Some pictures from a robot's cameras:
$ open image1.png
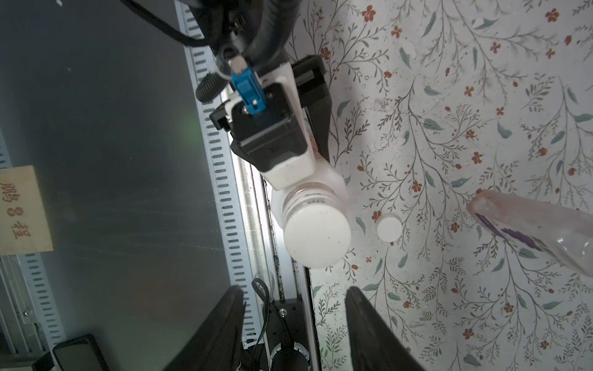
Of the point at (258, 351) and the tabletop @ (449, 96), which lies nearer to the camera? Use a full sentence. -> Depth-wise, of the point at (258, 351) and the tabletop @ (449, 96), the nearer is the tabletop @ (449, 96).
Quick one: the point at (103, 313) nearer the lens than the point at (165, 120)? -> no
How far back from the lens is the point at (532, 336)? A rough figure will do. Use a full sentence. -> The estimated depth of the point at (532, 336) from the camera is 348 mm.
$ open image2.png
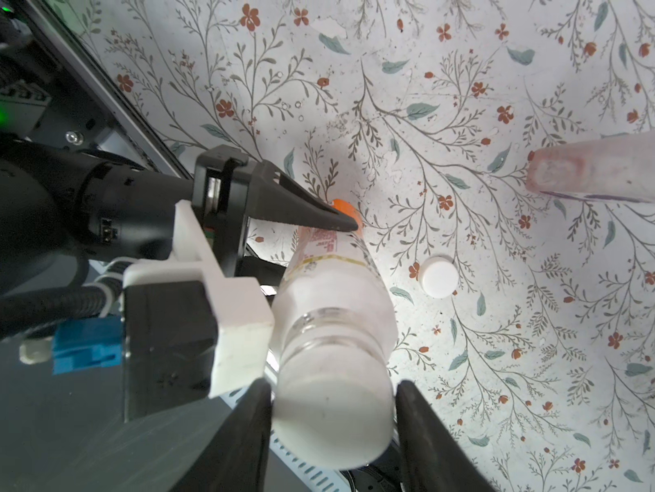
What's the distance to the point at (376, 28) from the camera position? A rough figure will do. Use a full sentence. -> In camera coordinates, the point at (376, 28) has a depth of 249 mm.
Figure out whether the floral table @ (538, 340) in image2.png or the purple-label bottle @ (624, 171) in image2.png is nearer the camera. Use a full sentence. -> In the depth comparison of the purple-label bottle @ (624, 171) in image2.png and the floral table @ (538, 340) in image2.png, the closer one is the purple-label bottle.
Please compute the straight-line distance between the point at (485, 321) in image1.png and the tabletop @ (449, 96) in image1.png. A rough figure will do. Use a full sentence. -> The vector from the point at (485, 321) in image1.png to the tabletop @ (449, 96) in image1.png has a length of 352 mm.
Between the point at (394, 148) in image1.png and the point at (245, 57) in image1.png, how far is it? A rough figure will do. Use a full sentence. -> The point at (394, 148) in image1.png lies at a distance from the point at (245, 57) in image1.png of about 289 mm.
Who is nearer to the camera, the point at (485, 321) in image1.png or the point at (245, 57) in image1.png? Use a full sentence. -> Between the point at (485, 321) in image1.png and the point at (245, 57) in image1.png, the one closer to the camera is the point at (245, 57) in image1.png.
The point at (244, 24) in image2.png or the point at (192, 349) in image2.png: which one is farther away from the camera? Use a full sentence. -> Between the point at (192, 349) in image2.png and the point at (244, 24) in image2.png, the one that lies farther from the camera is the point at (244, 24) in image2.png.
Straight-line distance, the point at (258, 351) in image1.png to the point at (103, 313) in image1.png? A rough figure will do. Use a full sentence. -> The straight-line distance between the point at (258, 351) in image1.png and the point at (103, 313) in image1.png is 295 mm.
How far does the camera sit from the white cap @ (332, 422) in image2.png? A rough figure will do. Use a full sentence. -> As far as I can tell, the white cap @ (332, 422) in image2.png is 88 mm from the camera.
